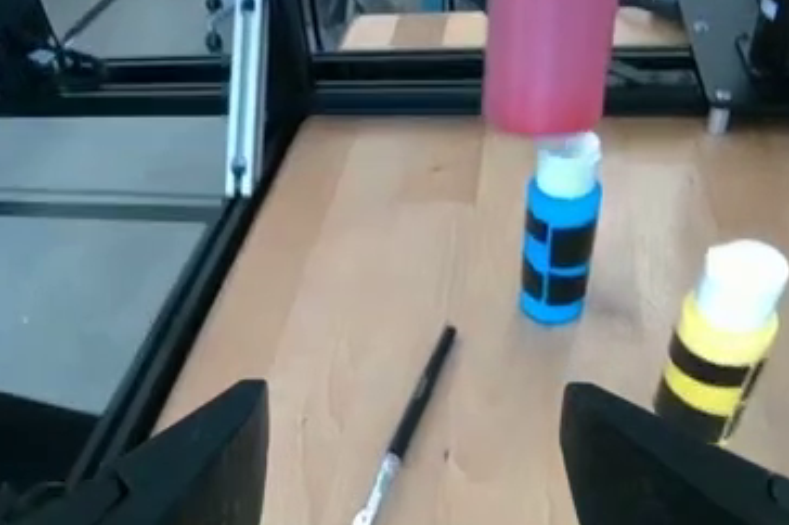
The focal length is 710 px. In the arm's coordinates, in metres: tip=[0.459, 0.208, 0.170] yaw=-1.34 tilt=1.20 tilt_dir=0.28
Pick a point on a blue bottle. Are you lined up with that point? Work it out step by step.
Blue bottle: at (564, 185)
Spot straight below the gripper: below the image
Error right in the image ≈ 0.069 m
Error up in the image ≈ 0.196 m
Image right, in the arm's axes = (cos(yaw), sin(yaw)) = (cos(-1.34), sin(-1.34)) = (0.229, -0.973)
Image up, in the arm's axes = (-sin(yaw), cos(yaw)) = (0.973, 0.229)
Move = error right * image right + error up * image up = 0.069 * (0.229, -0.973) + 0.196 * (0.973, 0.229) = (0.207, -0.022) m
New position = tip + move = (0.459, 0.208) + (0.207, -0.022) = (0.666, 0.186) m
Distance to move = sqrt(0.207^2 + (-0.022)^2) = 0.208 m
Lined up (within 0.02 m)? 0.208 >= 0.02, so no
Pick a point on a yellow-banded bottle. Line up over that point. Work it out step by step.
Yellow-banded bottle: at (729, 322)
Spot straight below the gripper: below the image
Error right in the image ≈ 0.108 m
Error up in the image ≈ 0.109 m
Image right, in the arm's axes = (cos(yaw), sin(yaw)) = (cos(-1.34), sin(-1.34)) = (0.229, -0.973)
Image up, in the arm's axes = (-sin(yaw), cos(yaw)) = (0.973, 0.229)
Move = error right * image right + error up * image up = 0.108 * (0.229, -0.973) + 0.109 * (0.973, 0.229) = (0.131, -0.080) m
New position = tip + move = (0.459, 0.208) + (0.131, -0.080) = (0.590, 0.128) m
Distance to move = sqrt(0.131^2 + (-0.080)^2) = 0.153 m
Lined up before moving (within 0.02 m)? 0.153 >= 0.02, so no
